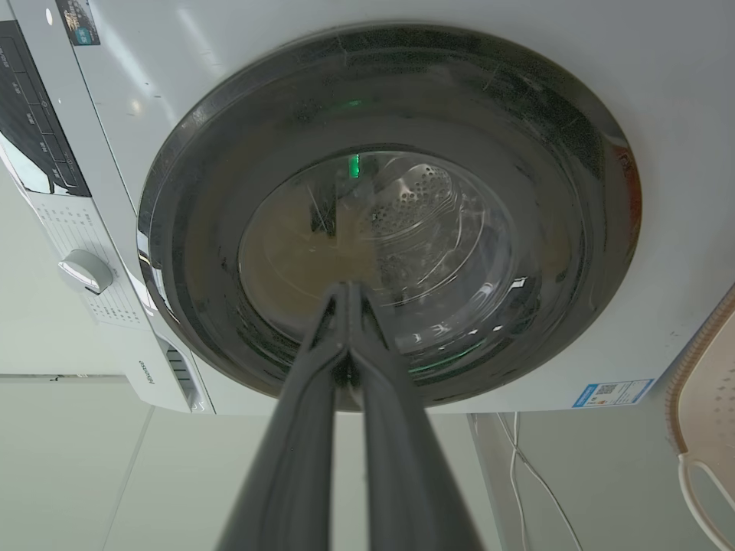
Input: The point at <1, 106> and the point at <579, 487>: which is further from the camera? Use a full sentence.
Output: Between the point at <1, 106> and the point at <579, 487>, the greater distance from the camera belongs to the point at <579, 487>.
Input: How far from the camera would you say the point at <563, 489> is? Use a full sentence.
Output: The distance from the camera to the point at <563, 489> is 933 mm.
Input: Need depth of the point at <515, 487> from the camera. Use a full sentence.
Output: The point at <515, 487> sits 1192 mm from the camera.
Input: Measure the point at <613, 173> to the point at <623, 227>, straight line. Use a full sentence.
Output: The estimated distance from the point at <623, 227> to the point at <613, 173> is 61 mm.
